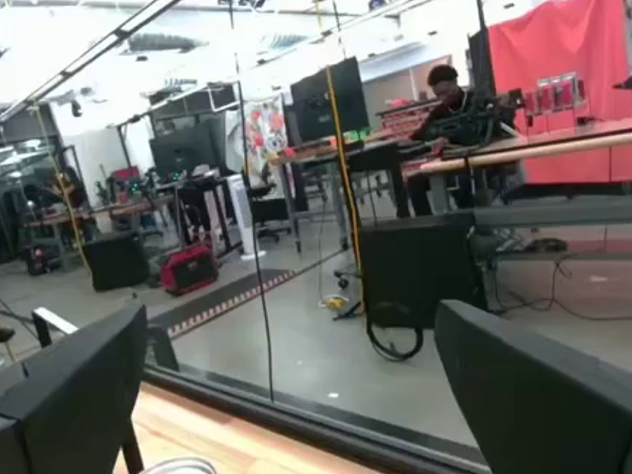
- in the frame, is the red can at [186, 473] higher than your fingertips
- No.
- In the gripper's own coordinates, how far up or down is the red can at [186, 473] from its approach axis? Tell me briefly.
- Go 147 mm down.
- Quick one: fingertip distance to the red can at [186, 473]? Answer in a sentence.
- Distance from the claw tips to the red can at [186, 473] is estimated at 179 mm.
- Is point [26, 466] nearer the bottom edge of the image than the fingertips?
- Yes.
